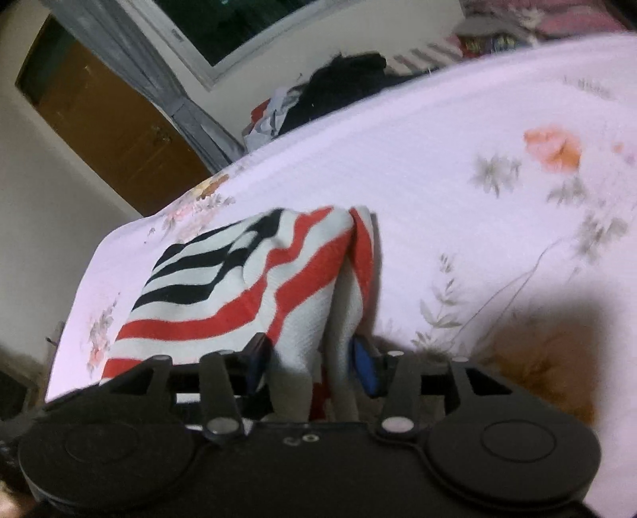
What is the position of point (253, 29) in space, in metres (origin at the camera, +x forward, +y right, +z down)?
(1.235, -0.324, -1.348)

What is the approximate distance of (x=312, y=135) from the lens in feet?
1.187

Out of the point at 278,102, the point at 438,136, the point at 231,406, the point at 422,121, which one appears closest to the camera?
the point at 231,406

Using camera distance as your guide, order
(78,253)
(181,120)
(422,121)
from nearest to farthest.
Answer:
(422,121) < (181,120) < (78,253)

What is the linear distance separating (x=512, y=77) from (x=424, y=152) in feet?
0.567

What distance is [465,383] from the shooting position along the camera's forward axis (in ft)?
0.230

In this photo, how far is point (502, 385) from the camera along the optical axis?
0.220 feet

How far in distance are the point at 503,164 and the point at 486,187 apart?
29 mm

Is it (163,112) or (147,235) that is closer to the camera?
(147,235)

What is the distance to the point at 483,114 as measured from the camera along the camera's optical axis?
214mm

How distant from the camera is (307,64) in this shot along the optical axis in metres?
1.349

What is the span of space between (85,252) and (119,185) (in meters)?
0.582

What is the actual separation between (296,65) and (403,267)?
164.3cm

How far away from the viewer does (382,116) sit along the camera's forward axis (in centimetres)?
30.1

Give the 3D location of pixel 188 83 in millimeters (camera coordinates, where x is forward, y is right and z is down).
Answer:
(1413, -735, -1113)

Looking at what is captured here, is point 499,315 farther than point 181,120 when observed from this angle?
No

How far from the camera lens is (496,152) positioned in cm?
18.3

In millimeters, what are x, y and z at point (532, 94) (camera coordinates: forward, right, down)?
(191, 218, -172)

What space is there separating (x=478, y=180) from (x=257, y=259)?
0.524ft

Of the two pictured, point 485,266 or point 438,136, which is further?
point 438,136

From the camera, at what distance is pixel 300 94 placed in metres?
0.980

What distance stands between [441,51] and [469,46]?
22.8cm

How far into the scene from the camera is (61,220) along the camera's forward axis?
5.044 ft
